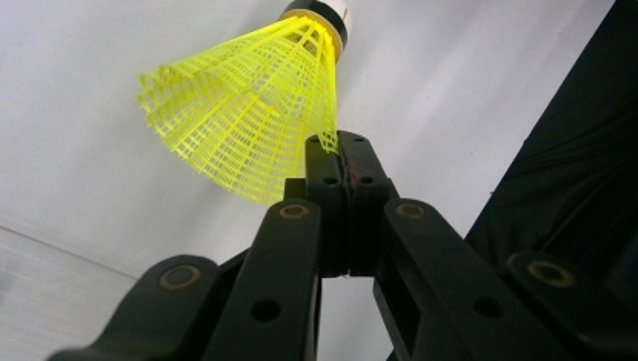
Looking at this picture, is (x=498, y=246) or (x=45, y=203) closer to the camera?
(x=45, y=203)

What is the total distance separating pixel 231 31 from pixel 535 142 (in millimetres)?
262

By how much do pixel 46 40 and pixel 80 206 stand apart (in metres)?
0.073

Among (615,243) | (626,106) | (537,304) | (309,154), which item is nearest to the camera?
(537,304)

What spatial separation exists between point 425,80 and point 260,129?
0.340ft

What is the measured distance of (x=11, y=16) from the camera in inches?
5.27

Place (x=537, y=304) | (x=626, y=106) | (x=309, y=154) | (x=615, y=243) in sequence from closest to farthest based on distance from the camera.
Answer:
(x=537, y=304) → (x=309, y=154) → (x=615, y=243) → (x=626, y=106)

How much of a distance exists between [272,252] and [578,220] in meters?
0.304

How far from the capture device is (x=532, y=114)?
0.202m

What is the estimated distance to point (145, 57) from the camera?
0.486 ft

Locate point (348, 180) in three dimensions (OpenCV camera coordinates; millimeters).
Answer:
(8, 0, 91)

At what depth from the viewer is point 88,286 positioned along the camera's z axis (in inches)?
6.33

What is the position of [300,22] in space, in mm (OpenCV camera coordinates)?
(-6, -51, 106)

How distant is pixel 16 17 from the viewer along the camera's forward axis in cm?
13.4

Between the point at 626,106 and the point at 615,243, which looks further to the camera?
the point at 626,106

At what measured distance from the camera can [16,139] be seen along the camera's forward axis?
142 millimetres

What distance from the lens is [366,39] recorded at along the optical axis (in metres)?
0.170

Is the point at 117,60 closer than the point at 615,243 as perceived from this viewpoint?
Yes

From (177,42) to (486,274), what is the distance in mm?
153

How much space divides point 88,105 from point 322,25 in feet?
0.366

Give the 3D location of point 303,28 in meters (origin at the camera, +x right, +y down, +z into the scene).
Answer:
(-0.005, -0.049, 0.108)

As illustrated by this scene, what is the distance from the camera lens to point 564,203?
0.908ft

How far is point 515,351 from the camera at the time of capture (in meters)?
0.044
